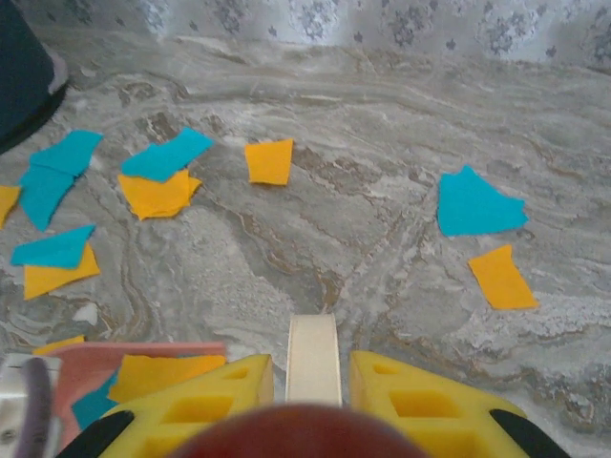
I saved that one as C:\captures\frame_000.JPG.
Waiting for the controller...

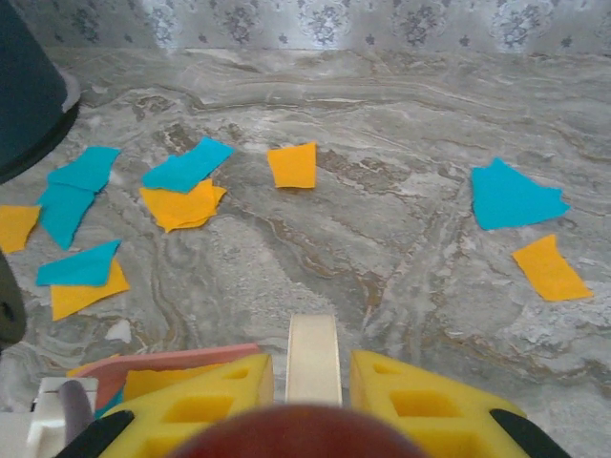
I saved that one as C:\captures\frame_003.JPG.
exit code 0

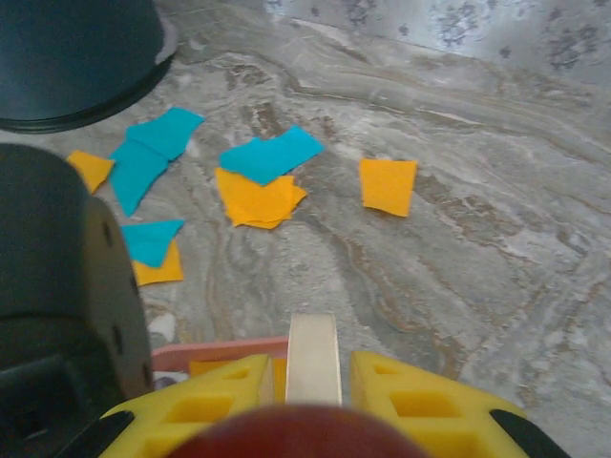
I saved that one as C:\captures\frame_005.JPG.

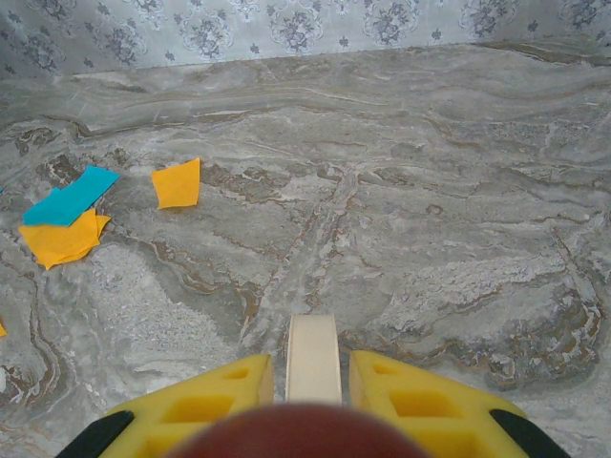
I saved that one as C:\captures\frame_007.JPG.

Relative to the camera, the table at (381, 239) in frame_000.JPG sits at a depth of 0.327 m.
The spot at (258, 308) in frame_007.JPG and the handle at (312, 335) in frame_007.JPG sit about 0.199 m from each other.
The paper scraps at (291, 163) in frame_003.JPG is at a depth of 0.380 m.
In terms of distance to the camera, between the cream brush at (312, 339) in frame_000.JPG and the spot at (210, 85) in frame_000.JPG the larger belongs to the spot at (210, 85) in frame_000.JPG.
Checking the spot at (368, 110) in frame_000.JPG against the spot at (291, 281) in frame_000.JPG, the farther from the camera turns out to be the spot at (368, 110) in frame_000.JPG.
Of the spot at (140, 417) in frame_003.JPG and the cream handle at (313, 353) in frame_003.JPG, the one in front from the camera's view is the spot at (140, 417) in frame_003.JPG.
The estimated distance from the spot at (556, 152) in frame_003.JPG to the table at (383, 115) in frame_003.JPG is 0.174 m.
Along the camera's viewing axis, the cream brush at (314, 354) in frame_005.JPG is 0.096 m out.
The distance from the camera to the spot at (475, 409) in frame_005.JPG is 0.062 m.
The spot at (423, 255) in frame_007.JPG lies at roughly 0.305 m from the camera.
